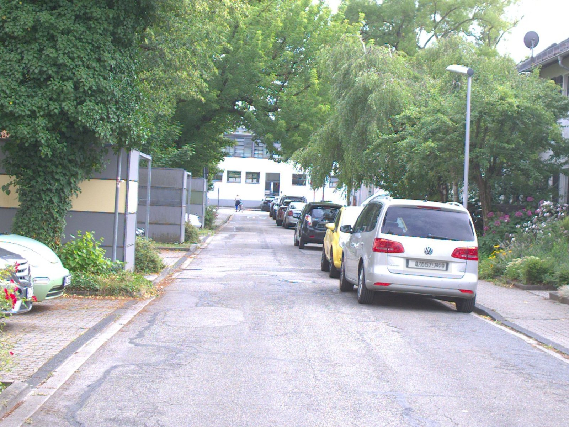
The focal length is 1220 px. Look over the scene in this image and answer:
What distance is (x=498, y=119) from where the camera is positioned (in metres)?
28.8

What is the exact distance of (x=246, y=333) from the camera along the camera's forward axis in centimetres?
1378

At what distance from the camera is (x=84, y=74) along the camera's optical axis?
1762 cm

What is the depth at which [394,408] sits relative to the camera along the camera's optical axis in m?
9.11

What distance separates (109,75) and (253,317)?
4.52 meters

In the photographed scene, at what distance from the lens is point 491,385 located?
10645 millimetres

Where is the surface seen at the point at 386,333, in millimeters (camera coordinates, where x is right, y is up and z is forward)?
(1213, -1422, 14572)

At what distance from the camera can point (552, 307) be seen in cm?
1892

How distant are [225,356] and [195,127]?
165 ft

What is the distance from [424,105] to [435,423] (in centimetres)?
2620

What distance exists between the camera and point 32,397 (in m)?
8.85

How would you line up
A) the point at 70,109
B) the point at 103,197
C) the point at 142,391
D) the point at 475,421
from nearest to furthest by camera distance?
1. the point at 475,421
2. the point at 142,391
3. the point at 70,109
4. the point at 103,197

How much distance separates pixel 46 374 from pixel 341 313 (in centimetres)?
717

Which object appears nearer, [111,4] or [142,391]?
[142,391]

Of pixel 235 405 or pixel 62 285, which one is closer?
pixel 235 405

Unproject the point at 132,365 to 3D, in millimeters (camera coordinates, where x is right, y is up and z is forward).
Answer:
(-1382, -1375, 11101)

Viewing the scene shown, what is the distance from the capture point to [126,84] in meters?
18.4

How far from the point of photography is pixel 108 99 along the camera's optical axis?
17.9 meters

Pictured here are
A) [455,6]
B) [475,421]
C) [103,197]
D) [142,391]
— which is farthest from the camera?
[455,6]

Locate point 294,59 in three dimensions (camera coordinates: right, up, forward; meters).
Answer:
(0.48, 6.91, 55.01)

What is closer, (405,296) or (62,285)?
(62,285)

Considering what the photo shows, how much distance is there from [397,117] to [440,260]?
16773mm

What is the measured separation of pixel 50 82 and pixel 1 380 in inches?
387
